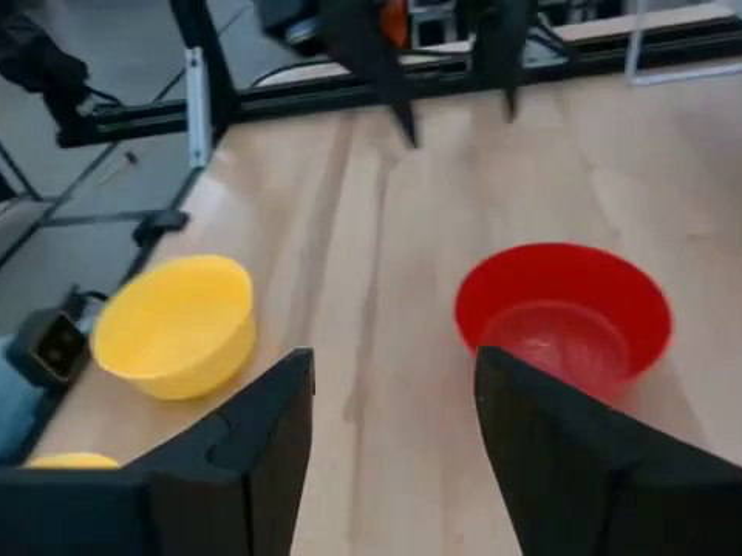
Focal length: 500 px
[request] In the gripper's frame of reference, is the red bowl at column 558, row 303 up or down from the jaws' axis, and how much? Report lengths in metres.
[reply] Down 0.080 metres
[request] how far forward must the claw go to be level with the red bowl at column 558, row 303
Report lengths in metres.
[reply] 0.222 metres
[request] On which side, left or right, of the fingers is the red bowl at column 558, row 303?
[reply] Right
